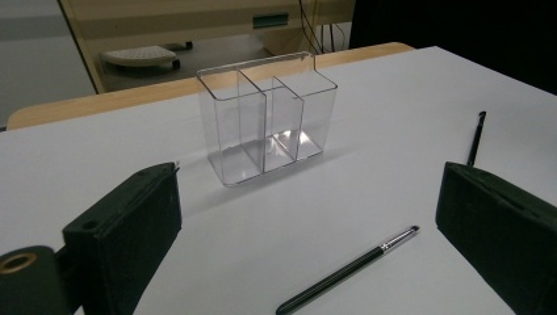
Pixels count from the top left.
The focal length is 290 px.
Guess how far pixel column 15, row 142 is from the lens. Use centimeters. 32.3 centimeters.
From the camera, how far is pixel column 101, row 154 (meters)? 0.315 meters.
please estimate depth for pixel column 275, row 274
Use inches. 8.7 inches.
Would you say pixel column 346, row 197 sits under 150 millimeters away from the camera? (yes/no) No.
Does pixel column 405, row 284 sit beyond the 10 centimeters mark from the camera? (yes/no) Yes.
